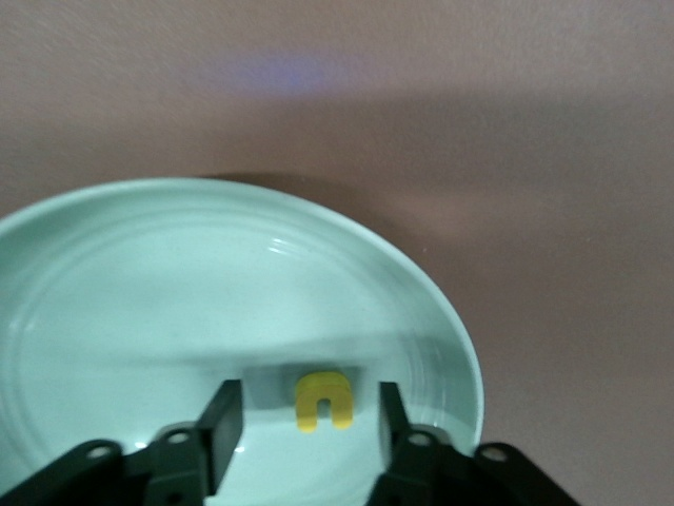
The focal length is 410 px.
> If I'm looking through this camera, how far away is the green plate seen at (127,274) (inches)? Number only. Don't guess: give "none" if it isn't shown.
5.5
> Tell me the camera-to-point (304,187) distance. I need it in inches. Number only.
5.5
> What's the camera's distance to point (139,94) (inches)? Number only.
4.9
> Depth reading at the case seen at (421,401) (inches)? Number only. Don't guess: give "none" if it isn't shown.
none
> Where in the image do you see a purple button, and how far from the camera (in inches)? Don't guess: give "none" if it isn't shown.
none
